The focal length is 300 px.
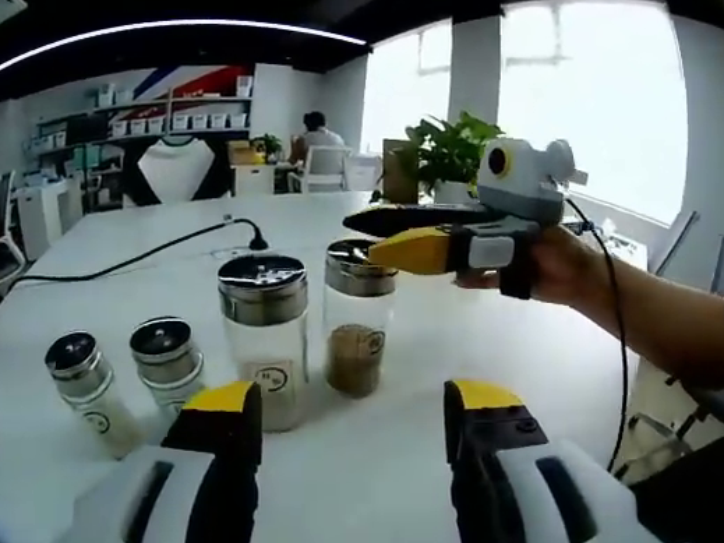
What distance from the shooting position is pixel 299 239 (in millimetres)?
625

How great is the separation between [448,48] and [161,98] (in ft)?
14.972

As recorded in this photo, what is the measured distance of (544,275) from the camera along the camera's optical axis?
0.756ft

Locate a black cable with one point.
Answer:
(134, 260)

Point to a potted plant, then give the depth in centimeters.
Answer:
(447, 154), 85.0 centimeters

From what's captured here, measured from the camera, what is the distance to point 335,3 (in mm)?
2418

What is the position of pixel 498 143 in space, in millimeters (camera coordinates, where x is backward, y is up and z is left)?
(-210, 106, -116)

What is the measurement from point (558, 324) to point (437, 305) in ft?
0.645

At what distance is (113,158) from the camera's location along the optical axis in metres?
3.280

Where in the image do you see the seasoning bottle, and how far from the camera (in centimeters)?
(357, 321), 20.8 centimeters

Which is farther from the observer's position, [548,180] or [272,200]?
[272,200]

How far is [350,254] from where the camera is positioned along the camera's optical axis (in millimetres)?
207

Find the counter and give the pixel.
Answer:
(360, 482)

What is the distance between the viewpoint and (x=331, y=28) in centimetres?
313.1

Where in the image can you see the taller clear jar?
(262,338)

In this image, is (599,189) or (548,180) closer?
(548,180)

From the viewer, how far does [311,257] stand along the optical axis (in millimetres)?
532

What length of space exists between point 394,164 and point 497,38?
231.8cm

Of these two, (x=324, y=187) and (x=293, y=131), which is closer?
(x=324, y=187)

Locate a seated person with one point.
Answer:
(313, 140)

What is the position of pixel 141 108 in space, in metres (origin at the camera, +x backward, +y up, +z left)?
(-3.316, 2.700, 3.727)

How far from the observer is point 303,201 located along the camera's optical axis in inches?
40.83

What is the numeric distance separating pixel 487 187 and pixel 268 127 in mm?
5312
